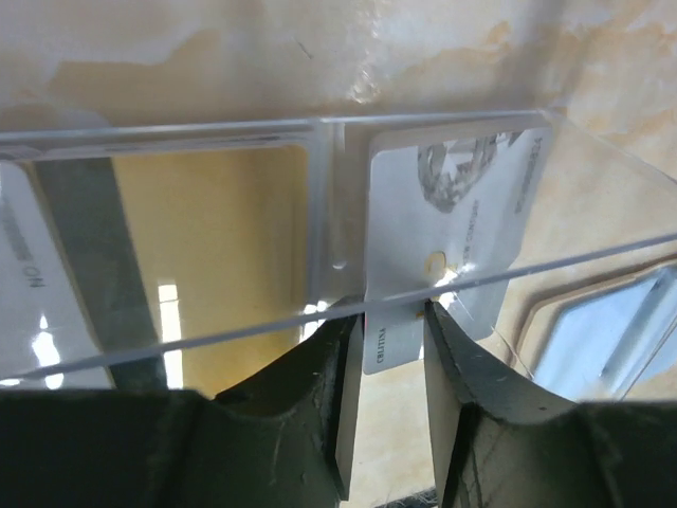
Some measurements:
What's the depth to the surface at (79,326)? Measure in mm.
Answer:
127 millimeters
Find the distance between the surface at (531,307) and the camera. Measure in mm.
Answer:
196 millimeters
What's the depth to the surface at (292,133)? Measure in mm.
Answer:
112 millimeters
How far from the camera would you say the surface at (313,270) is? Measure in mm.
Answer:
140 millimeters
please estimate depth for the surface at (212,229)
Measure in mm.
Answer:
121 millimeters
